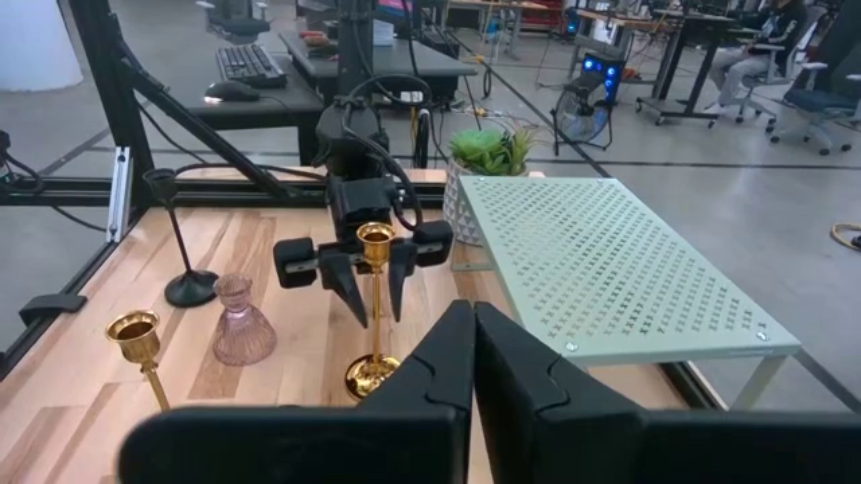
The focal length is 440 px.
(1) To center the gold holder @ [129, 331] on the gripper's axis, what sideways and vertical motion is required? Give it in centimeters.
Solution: Left by 22.8 cm / down by 11.3 cm.
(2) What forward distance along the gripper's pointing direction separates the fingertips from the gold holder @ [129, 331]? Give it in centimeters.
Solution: 17.4 cm.
